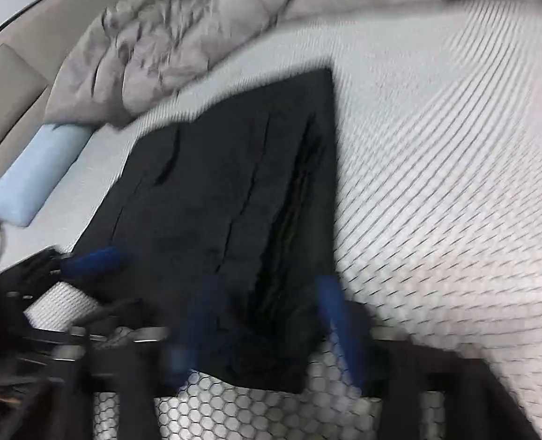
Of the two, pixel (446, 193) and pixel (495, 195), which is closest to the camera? Pixel (495, 195)
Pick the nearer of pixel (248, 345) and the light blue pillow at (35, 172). Pixel (248, 345)
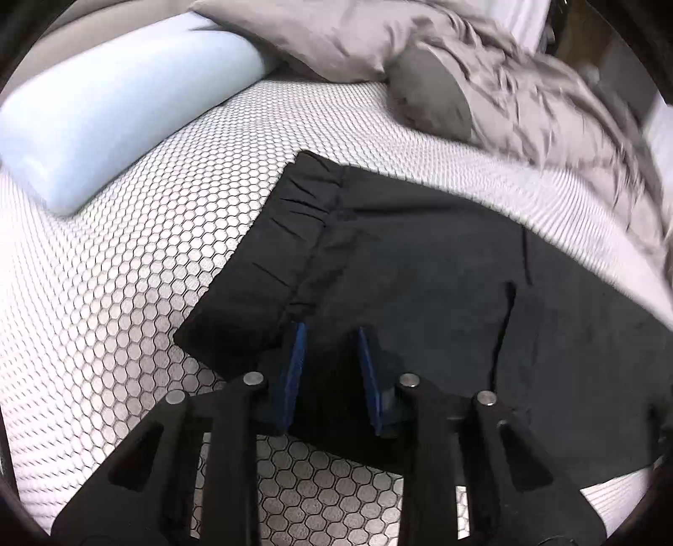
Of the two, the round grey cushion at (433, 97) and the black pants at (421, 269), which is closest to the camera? The black pants
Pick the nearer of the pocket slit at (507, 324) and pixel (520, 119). The pocket slit at (507, 324)
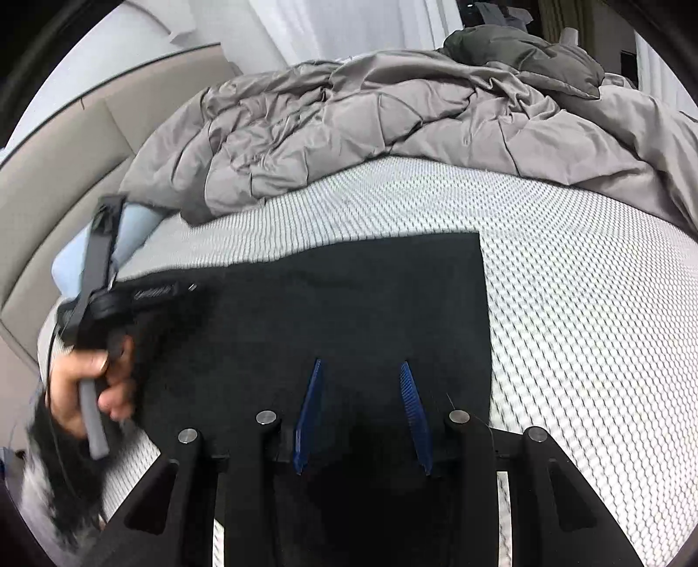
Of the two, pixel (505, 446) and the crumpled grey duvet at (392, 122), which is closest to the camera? Pixel (505, 446)
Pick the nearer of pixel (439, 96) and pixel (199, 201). Pixel (439, 96)
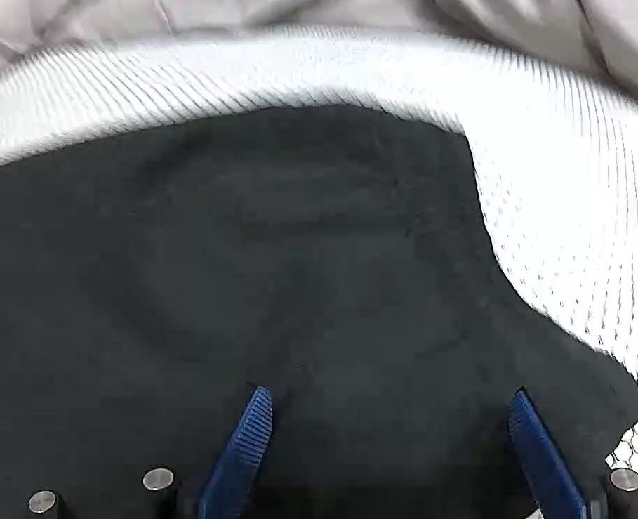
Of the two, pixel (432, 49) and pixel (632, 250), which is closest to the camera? Pixel (632, 250)
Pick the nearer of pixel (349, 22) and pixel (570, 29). Pixel (570, 29)
